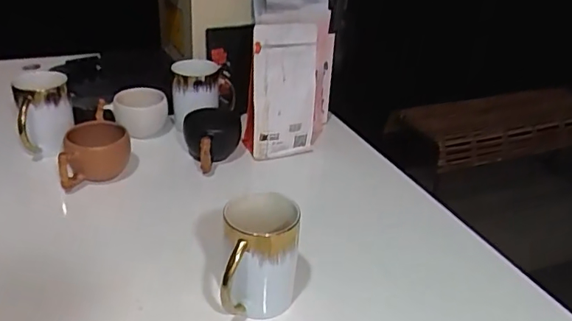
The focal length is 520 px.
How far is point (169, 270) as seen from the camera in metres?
0.578

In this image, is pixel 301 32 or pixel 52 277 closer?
pixel 52 277

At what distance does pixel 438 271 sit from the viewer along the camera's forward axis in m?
0.672

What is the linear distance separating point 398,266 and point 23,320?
0.450 meters

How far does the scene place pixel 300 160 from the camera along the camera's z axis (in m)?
0.791

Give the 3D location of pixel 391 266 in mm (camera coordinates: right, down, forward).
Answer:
(142, 142, 703)

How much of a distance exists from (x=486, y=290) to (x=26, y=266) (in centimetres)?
53.3

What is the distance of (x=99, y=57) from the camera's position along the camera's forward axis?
1.024m

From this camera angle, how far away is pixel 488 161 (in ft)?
6.565

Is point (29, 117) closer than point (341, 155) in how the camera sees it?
Yes

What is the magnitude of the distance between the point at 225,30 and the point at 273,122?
19.2 centimetres

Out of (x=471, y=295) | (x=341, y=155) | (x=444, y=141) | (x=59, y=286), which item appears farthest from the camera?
(x=444, y=141)

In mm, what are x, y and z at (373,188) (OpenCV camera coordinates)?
(126, 40, 754)

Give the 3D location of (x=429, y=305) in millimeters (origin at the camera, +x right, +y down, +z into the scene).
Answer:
(182, 185, 663)

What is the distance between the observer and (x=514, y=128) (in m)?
2.169

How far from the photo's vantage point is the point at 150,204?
0.683 m

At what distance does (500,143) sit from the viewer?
2.067m

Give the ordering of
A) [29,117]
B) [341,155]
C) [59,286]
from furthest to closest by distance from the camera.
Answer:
[341,155] > [29,117] > [59,286]

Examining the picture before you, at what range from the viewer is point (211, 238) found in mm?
595

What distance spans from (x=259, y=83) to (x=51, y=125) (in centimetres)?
29.5

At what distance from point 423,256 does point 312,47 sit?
0.326 m

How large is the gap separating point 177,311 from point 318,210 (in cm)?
30.0
